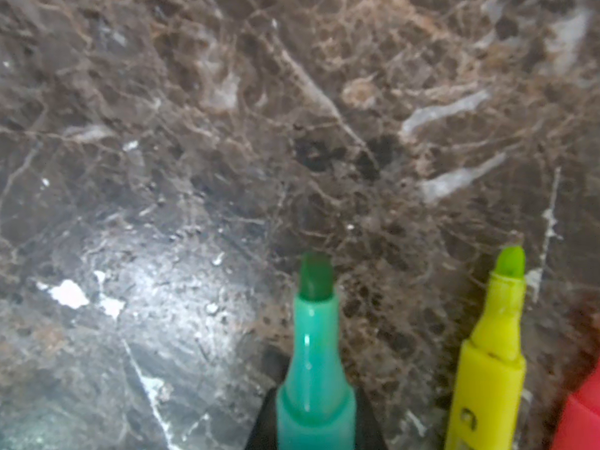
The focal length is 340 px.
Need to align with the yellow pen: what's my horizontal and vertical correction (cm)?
4.4 cm to the right, then 1.9 cm up

